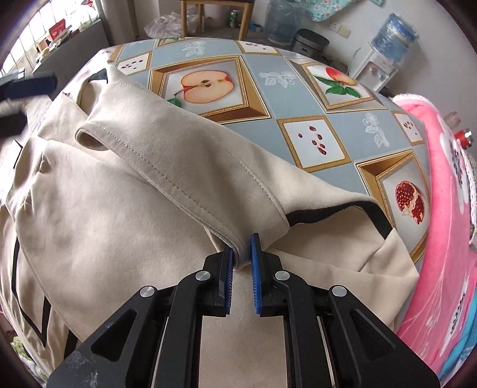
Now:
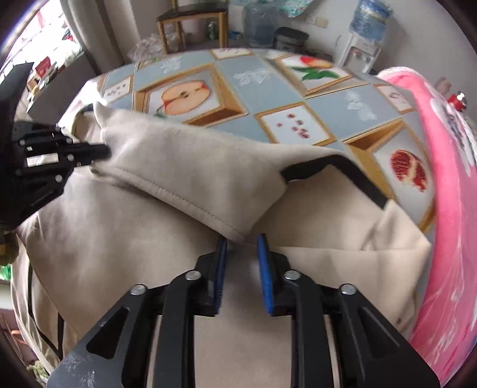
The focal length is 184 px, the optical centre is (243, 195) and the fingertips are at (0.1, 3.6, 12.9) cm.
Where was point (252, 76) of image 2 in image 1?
[277, 78]
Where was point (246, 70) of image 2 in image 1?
[271, 70]
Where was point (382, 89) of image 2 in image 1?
[398, 116]
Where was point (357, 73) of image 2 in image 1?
[378, 96]
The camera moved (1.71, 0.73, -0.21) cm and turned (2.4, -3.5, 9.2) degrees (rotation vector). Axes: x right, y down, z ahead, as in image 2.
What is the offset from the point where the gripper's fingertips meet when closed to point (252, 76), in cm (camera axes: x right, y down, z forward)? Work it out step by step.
Same point in image 1: (277, 78)
Lens distortion: too large to triangulate
Depth by eye ~ 17.2 cm
Right of the camera ~ 1.0 cm
Down from the camera ~ -13.1 cm
From the fingertips = (right, down, depth) - fingertips = (1.0, -13.1, 17.2) - (0.1, 3.6, 12.9) = (0.9, -16.7, 4.3) cm
Between the fingers? no
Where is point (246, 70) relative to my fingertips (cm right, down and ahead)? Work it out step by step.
Same point in image 1: (271, 70)
Lens distortion: too large to triangulate
Depth by eye ~ 17.9 cm
Right of the camera ~ 0.3 cm
Down from the camera ~ -14.7 cm
From the fingertips = (right, down, depth) - fingertips = (0.3, -14.7, 17.9) - (0.1, 3.6, 12.9) = (0.2, -18.3, 5.0) cm
Between the fingers? no
